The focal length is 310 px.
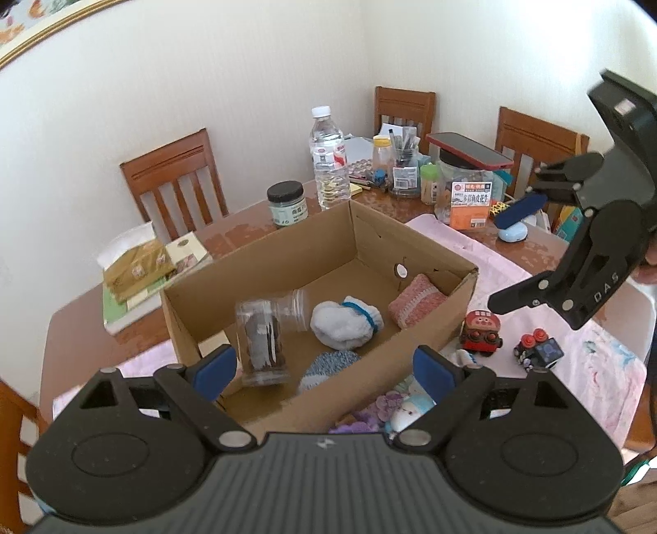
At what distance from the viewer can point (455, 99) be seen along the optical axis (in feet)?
3.489

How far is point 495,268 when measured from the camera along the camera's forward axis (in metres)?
0.427

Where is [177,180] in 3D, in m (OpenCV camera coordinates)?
(-0.606, -0.394, 1.112)

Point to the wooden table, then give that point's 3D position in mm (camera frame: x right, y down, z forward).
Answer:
(82,329), at (-472, 103, 452)

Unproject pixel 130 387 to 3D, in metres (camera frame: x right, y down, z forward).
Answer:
(-0.060, 0.034, 0.076)

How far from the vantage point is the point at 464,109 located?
1.053 metres

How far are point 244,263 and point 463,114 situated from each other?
118.6 centimetres

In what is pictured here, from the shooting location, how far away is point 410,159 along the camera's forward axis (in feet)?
1.914

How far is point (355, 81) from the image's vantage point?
4.456 ft

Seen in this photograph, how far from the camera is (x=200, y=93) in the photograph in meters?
1.017

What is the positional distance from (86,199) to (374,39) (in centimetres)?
156.0

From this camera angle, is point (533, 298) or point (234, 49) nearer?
point (533, 298)

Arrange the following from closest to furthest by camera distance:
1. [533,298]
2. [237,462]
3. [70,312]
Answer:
1. [237,462]
2. [533,298]
3. [70,312]

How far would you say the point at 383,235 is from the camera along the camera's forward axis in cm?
40.4

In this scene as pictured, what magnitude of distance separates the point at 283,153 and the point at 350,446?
146.1cm

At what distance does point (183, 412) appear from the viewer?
67 millimetres

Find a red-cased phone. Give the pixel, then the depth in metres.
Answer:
[468, 150], 0.425 metres

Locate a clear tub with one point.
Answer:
(464,193)

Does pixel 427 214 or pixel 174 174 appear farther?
pixel 174 174

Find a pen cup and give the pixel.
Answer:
[405,171]

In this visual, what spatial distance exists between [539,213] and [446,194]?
25.79 inches
